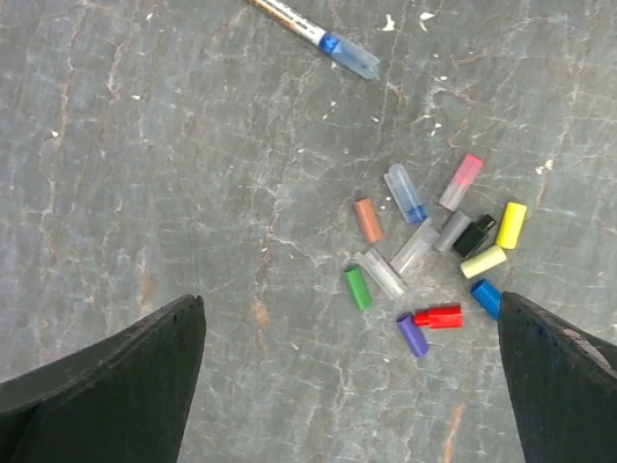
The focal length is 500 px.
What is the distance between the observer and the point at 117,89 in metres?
0.400

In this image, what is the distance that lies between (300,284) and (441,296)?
0.348 ft

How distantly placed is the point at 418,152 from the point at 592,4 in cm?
14.2

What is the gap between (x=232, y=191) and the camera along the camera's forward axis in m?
0.386

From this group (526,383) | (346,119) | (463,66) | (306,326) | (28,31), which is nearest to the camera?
(526,383)

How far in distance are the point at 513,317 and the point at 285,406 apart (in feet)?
1.006

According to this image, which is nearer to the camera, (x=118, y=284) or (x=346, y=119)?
(x=346, y=119)

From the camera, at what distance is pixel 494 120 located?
12.86 inches

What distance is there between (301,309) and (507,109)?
20.7cm

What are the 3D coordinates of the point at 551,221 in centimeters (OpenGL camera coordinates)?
(16.5, 0.7, -32.6)

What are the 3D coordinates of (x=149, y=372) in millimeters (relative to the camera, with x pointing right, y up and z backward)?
(-34, -30, -110)

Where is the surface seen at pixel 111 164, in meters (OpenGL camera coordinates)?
(-0.154, 0.052, -0.411)

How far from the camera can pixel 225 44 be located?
1.216 ft

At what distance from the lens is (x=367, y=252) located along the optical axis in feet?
1.174

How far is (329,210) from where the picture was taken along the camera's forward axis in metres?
0.367

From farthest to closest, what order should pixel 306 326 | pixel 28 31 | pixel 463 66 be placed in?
1. pixel 28 31
2. pixel 306 326
3. pixel 463 66

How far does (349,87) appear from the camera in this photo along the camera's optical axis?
0.351m

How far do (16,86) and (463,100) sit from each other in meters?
0.351

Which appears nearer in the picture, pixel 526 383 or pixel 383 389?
pixel 526 383

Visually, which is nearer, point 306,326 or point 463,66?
point 463,66

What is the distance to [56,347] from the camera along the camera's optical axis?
453 mm

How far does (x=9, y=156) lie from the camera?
0.436 meters

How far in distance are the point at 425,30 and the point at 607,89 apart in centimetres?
12.4
